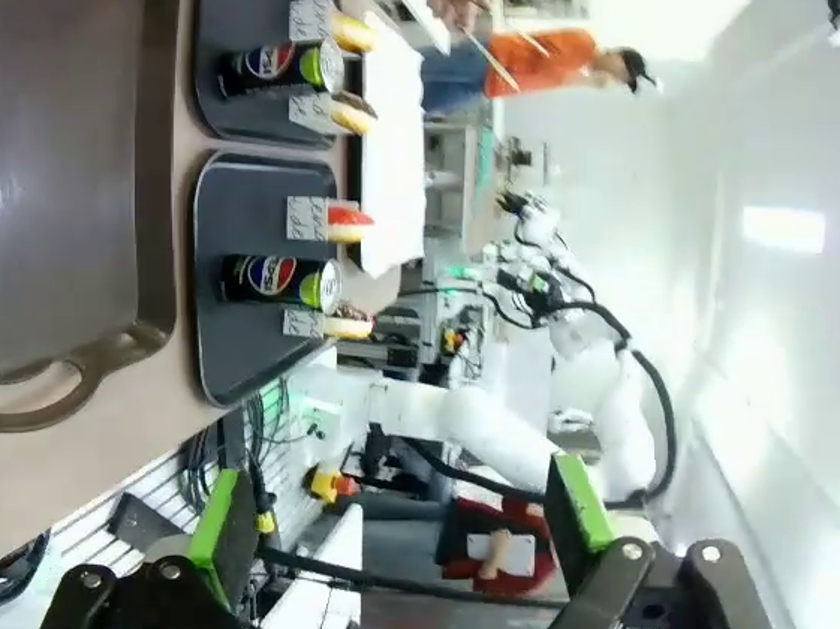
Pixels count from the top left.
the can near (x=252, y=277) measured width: 4.3 cm.
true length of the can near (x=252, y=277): 11.9 cm.
